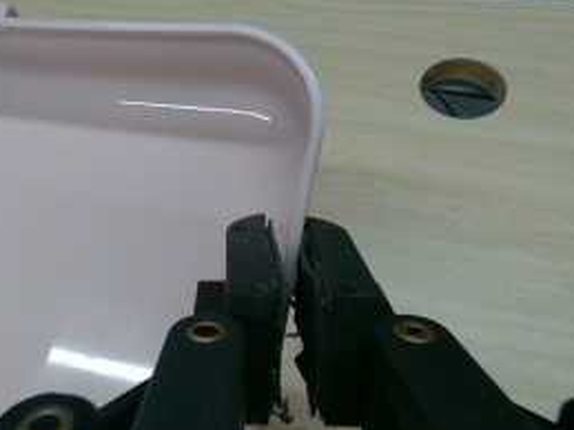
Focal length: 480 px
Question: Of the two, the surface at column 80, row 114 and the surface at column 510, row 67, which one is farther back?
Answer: The surface at column 510, row 67

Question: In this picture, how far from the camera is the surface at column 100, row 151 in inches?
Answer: 7.1 inches

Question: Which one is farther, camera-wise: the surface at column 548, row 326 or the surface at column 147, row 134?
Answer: The surface at column 548, row 326

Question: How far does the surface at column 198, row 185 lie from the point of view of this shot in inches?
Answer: 6.7 inches

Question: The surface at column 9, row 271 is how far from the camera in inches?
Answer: 6.8 inches

